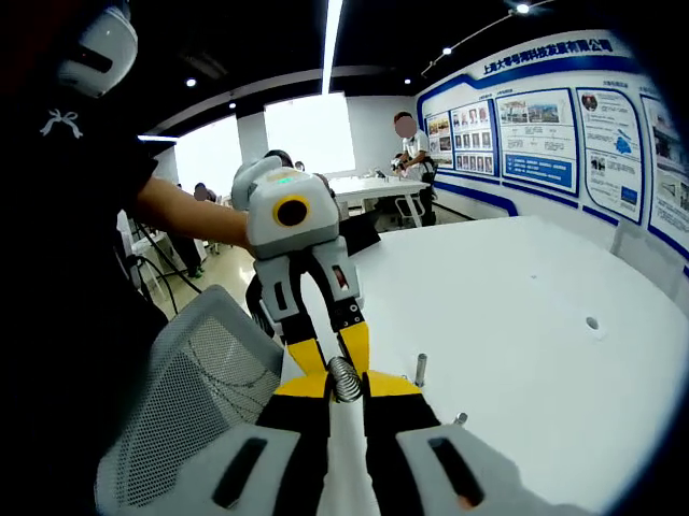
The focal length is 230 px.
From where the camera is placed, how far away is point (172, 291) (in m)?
2.439

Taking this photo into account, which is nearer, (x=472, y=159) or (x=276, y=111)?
(x=472, y=159)

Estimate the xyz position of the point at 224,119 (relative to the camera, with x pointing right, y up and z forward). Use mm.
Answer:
(-2645, 3128, 3570)

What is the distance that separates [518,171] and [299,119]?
3.949 metres

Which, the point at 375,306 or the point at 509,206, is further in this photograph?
the point at 509,206

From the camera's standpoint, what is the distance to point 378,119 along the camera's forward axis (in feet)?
12.822

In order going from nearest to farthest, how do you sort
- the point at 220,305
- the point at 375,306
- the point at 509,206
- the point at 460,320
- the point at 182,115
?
the point at 220,305 < the point at 460,320 < the point at 375,306 < the point at 509,206 < the point at 182,115

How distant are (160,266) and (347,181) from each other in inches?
135.96

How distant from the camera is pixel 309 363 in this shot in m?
0.144

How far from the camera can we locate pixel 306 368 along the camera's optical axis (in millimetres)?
142

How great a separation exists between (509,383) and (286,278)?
1.042 ft

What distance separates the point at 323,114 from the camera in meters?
3.799

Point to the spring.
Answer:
(341,373)

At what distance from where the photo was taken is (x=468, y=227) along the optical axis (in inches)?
31.36

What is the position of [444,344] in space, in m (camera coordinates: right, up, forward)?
(0.153, -0.126, 0.326)

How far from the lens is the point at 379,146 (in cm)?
414.0

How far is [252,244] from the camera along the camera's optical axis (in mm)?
172

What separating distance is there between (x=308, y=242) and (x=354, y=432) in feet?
0.737
